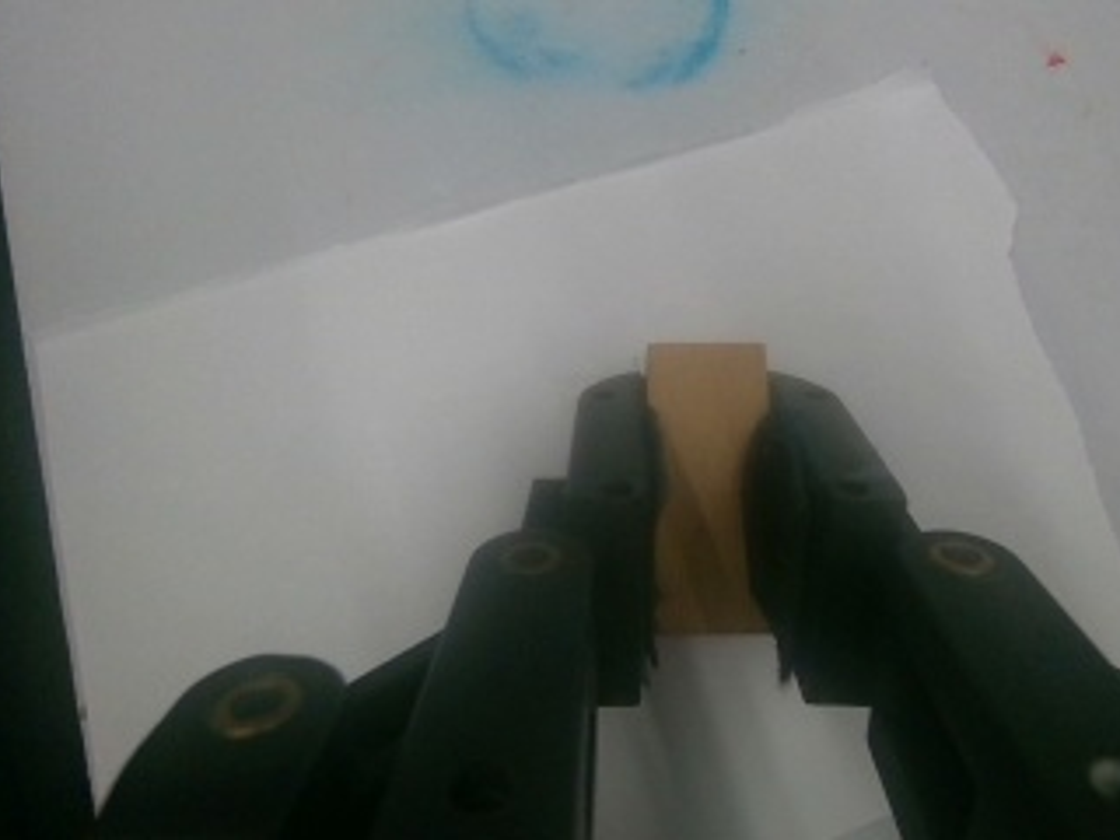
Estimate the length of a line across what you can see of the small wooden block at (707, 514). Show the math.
Real size ≈ 3.5 cm
Endpoints: (707, 344), (707, 631)
Size in pixels = 631 - 344 = 287 px
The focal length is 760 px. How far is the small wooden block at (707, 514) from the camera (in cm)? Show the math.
Depth = focal length × real size / size in pixels = 760 × 3.5 / 287 = 9.3 cm
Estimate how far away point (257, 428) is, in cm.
11.3
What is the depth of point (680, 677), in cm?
10.4
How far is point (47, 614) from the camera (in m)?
0.104
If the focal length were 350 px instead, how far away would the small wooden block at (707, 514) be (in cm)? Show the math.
Depth = focal length × real size / size in pixels = 350 × 3.5 / 287 = 4.3 cm
